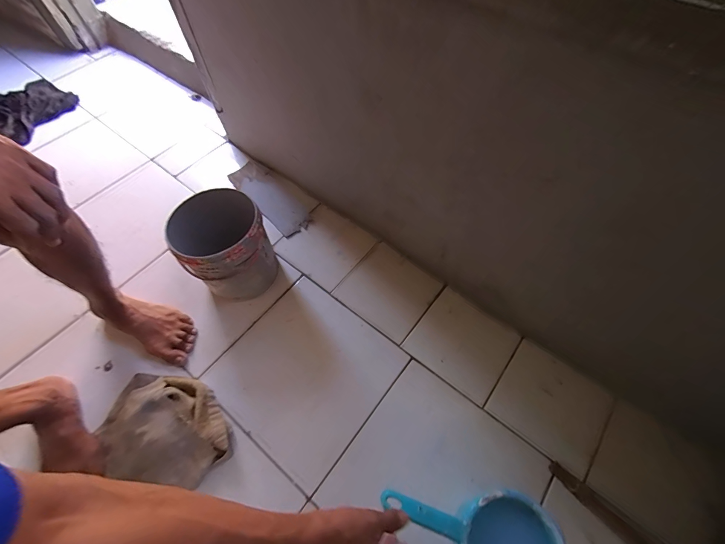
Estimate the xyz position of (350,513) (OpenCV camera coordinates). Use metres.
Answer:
(-0.014, 0.287, 0.388)

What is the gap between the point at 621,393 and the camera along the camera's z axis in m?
0.628

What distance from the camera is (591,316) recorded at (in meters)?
0.599

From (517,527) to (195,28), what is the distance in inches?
44.43

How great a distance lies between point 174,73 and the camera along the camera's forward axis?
1173 millimetres

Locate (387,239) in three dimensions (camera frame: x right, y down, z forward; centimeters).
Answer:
(6.3, -8.4, 84.0)

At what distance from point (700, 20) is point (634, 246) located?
0.288m

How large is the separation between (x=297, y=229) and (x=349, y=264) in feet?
0.582

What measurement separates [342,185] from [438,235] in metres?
0.274

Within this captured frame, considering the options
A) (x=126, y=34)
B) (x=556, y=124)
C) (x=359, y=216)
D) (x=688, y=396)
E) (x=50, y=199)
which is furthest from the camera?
(x=126, y=34)

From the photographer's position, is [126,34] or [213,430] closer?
[213,430]

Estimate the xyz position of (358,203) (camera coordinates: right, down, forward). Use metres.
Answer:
(-0.009, -0.171, 0.817)

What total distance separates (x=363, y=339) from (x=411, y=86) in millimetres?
493

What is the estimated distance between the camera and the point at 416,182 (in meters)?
0.646

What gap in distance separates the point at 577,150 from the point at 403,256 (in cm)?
46.0

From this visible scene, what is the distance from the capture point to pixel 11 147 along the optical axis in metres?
0.317

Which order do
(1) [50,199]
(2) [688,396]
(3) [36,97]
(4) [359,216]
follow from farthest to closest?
1. (3) [36,97]
2. (4) [359,216]
3. (2) [688,396]
4. (1) [50,199]

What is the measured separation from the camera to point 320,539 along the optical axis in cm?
34.7

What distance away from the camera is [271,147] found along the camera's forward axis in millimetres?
913

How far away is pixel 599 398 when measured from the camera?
64.4cm

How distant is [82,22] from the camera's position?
1266 mm

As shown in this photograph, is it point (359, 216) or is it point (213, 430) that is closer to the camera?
point (213, 430)

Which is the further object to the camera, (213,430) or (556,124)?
(213,430)
